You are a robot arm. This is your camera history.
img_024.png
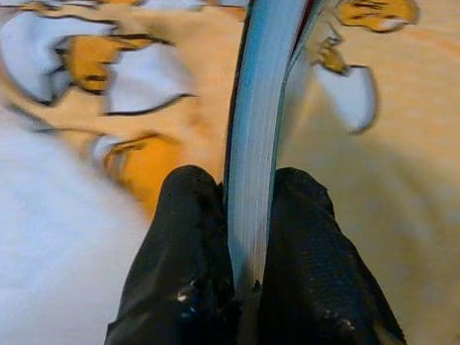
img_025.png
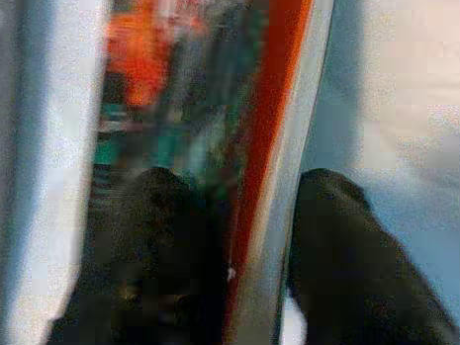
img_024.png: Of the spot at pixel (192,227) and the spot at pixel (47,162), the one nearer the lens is the spot at pixel (192,227).
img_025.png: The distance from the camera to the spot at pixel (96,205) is 217 mm.
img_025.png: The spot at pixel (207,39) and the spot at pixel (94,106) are 136 mm apart.
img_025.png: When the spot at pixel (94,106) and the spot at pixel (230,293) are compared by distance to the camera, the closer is the spot at pixel (230,293).
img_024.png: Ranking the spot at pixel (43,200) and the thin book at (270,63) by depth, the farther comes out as the spot at pixel (43,200).
